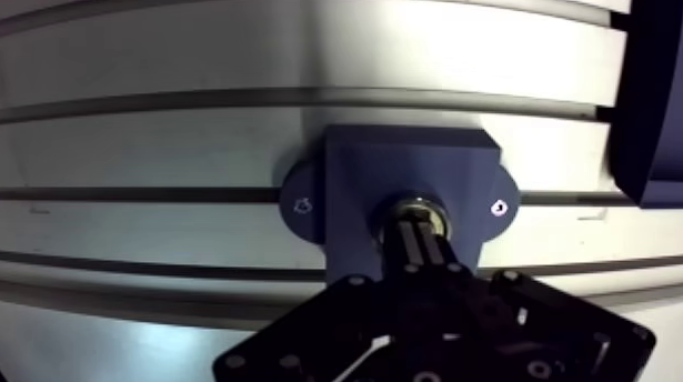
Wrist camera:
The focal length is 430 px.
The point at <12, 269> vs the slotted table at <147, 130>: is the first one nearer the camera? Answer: no
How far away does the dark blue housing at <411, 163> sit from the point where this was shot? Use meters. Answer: Somewhere near 0.177 meters.
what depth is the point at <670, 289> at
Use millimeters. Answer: I'd estimate 248 millimeters.
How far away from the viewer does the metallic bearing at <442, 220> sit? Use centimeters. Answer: I'd say 18.0 centimeters.
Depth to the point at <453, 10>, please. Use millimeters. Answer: About 168 millimeters from the camera.
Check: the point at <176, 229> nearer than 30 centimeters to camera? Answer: yes
